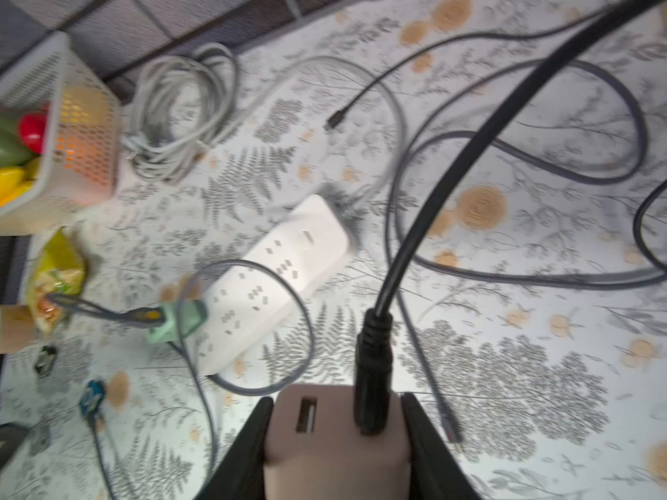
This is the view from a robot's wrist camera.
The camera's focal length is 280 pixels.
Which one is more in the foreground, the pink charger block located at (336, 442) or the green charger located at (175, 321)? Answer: the pink charger block
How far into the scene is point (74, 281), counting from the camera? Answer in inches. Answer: 17.6 inches
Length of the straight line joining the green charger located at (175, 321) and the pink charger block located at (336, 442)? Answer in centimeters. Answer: 27.2 centimeters
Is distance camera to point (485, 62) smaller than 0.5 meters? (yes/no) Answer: yes
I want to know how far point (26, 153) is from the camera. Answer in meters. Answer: 0.483 meters
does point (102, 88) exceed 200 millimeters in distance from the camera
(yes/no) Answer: yes
